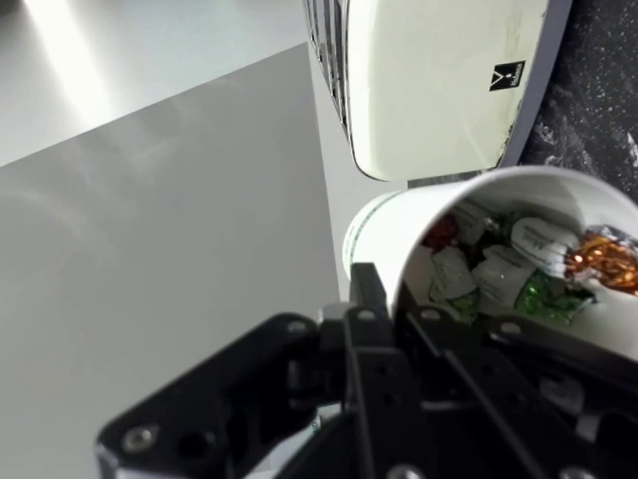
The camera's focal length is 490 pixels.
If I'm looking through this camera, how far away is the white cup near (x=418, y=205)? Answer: The camera is 16.6 centimeters from the white cup near (x=418, y=205).
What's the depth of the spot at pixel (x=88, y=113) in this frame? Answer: It's 66.7 centimeters away.
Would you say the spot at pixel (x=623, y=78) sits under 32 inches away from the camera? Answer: yes
